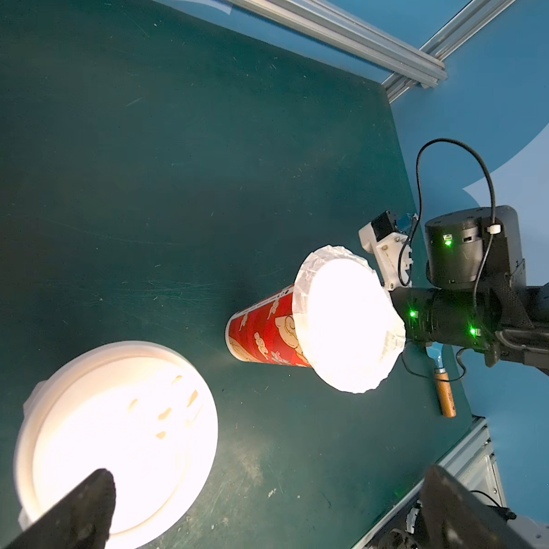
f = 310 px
**gap between jaw tips and the white domed lid?**
Roughly 8.2cm

